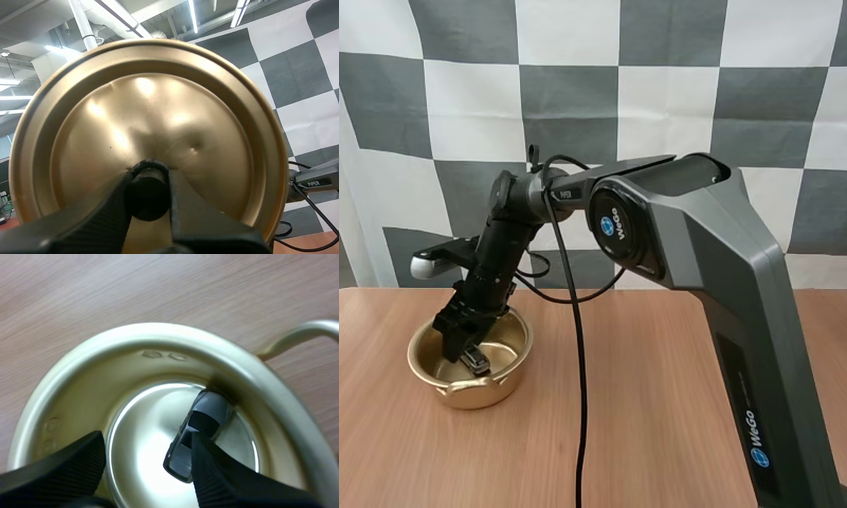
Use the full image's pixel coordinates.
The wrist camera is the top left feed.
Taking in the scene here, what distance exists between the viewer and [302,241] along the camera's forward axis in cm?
59.5

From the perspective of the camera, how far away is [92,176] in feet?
0.479

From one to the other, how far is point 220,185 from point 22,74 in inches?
203.39

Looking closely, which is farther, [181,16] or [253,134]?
[181,16]

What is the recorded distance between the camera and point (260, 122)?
0.141 meters

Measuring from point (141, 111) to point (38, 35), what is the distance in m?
3.560

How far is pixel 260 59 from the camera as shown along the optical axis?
0.631m

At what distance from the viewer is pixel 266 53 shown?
2.051 feet

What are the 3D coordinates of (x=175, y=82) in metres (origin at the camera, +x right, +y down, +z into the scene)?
(0.001, -0.032, 0.148)

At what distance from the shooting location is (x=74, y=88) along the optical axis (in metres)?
0.143

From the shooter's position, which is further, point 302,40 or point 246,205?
point 302,40

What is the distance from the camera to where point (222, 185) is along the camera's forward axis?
147 mm

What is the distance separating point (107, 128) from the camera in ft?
0.481

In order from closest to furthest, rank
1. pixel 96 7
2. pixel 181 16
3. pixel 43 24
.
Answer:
pixel 43 24 → pixel 96 7 → pixel 181 16

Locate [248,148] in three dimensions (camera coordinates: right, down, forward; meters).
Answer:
(0.054, 0.016, 0.147)

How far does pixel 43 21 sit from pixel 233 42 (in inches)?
114.75

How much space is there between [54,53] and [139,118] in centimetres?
483.0
